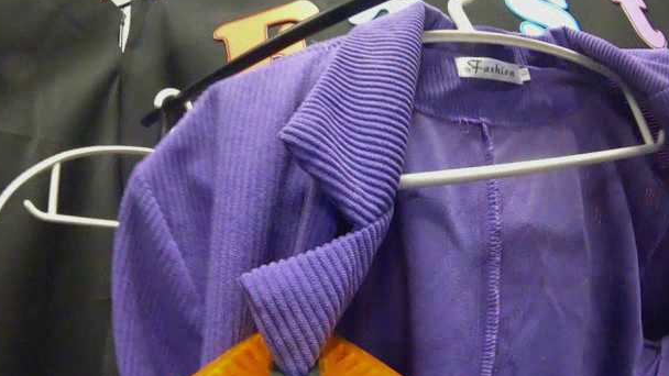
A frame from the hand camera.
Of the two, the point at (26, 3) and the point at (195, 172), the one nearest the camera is the point at (195, 172).
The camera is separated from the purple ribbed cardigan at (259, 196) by 12.6 centimetres.
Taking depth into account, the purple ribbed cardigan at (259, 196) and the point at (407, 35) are 10.6 centimetres apart.
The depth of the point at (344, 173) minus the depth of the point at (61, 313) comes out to -34.2 centimetres.
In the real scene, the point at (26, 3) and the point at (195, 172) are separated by 81.5 centimetres, point to point.
